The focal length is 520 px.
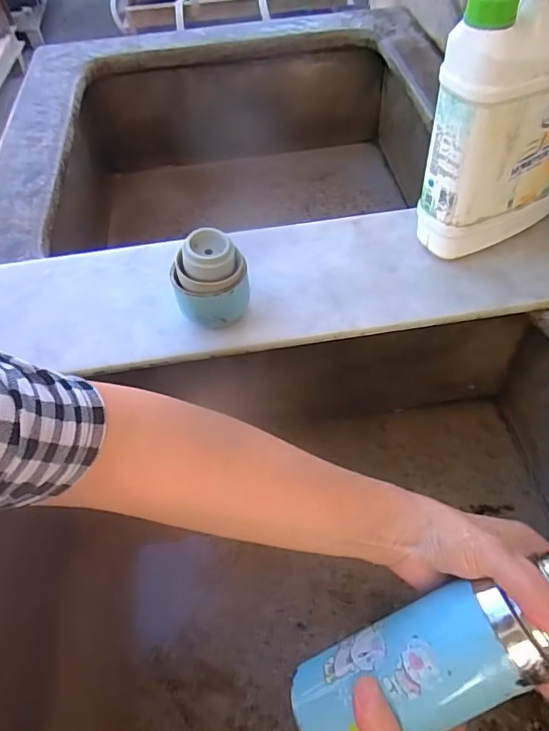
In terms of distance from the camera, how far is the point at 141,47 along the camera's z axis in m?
0.87

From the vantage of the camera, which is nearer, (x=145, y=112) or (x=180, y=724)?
(x=180, y=724)

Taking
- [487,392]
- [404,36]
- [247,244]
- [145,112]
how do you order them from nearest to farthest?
[247,244]
[487,392]
[404,36]
[145,112]

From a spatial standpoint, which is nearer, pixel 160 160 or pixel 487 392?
pixel 487 392

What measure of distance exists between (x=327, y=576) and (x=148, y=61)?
2.748 ft

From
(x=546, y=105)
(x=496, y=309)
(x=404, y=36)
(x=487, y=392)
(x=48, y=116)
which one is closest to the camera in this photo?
(x=546, y=105)

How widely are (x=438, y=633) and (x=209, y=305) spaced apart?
278 millimetres

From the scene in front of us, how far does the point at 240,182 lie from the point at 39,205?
47.4 cm

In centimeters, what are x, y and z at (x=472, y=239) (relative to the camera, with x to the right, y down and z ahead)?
(18.0, -11.6, 46.4)

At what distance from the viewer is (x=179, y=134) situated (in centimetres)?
96.1

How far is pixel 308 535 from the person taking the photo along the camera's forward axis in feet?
1.07

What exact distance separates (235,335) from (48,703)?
1.293 ft

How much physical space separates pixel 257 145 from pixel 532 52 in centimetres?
70.5

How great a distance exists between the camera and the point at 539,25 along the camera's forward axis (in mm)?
340

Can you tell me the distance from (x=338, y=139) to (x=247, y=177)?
0.20 m

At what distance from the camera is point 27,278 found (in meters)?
0.51

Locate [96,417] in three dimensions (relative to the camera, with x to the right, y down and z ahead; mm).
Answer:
(-94, 27, 275)

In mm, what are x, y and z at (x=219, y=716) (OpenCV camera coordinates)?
(-50, 317, 478)

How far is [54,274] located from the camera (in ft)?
1.67

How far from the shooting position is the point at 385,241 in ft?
1.66

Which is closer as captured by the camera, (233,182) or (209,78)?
(209,78)

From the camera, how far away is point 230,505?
0.31 metres

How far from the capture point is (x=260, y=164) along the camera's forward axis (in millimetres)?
992
